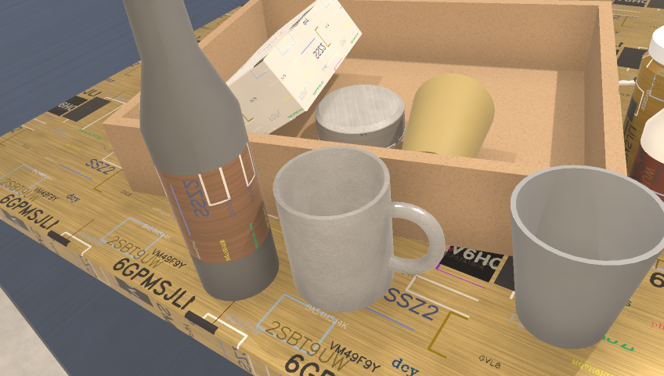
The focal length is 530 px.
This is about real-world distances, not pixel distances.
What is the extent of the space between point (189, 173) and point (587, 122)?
1.166 ft

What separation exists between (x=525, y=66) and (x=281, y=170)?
367 millimetres

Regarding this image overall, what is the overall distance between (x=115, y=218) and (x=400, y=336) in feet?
0.903

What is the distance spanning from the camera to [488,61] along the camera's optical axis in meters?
0.599

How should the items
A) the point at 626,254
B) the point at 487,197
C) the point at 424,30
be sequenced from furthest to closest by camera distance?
the point at 424,30 > the point at 487,197 > the point at 626,254

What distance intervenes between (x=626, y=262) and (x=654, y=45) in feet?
0.653

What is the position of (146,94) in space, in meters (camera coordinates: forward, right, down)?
(0.290, -0.102, -0.051)

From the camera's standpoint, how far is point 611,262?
258 mm

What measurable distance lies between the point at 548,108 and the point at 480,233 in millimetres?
209

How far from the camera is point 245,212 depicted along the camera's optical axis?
0.339 metres

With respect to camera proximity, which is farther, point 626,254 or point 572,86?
point 572,86

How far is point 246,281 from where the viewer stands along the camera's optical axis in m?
0.370

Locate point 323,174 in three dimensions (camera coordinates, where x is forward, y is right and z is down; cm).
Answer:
(37.6, -0.6, -1.0)

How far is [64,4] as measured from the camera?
0.674 m

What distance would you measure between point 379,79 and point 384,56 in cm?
5.1

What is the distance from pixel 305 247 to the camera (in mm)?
329

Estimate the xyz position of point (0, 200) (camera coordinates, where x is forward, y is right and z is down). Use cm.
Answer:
(50.8, -31.9, 1.2)

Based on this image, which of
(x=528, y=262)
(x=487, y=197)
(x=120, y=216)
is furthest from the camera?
(x=120, y=216)

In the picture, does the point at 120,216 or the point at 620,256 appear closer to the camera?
the point at 620,256

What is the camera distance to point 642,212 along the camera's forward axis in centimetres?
29.8

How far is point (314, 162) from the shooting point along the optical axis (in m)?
0.367

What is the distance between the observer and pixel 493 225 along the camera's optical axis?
14.65 inches

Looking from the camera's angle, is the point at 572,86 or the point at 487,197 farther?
the point at 572,86
